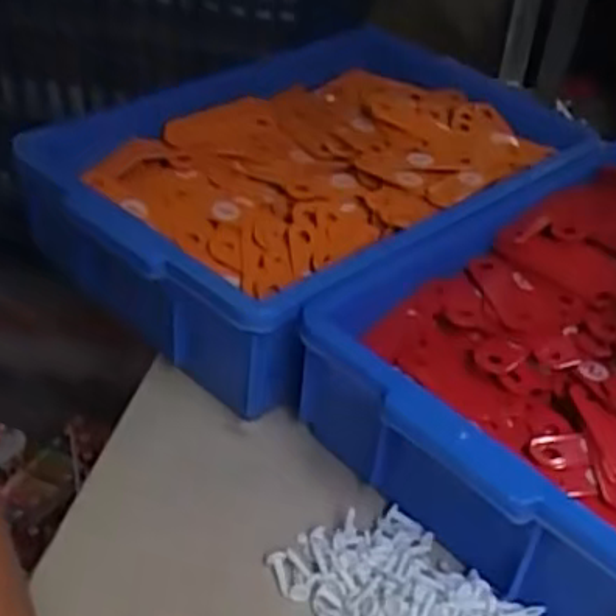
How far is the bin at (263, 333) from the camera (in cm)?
66.8
